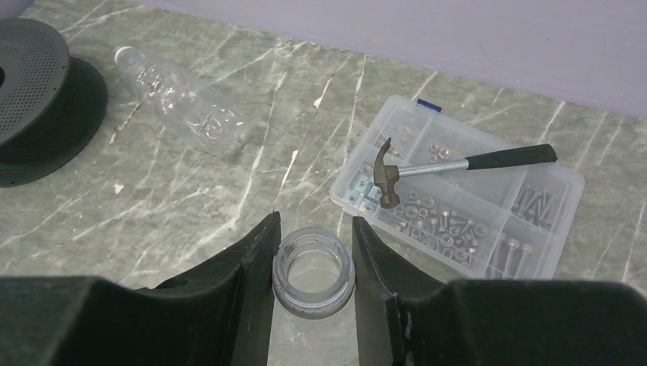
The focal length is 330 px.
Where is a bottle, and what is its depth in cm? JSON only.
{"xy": [196, 112], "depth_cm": 35.8}
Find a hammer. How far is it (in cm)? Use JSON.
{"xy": [535, 154], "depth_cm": 30.2}
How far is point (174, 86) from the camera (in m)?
0.365
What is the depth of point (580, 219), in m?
0.331
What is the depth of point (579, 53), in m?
0.335
